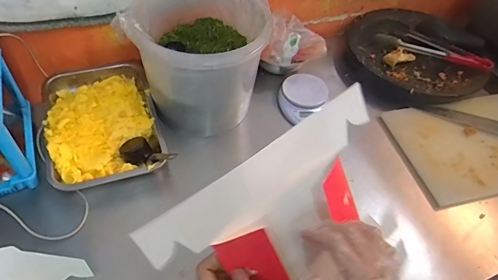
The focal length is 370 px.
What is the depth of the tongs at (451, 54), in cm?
94.3
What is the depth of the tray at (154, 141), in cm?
74.8
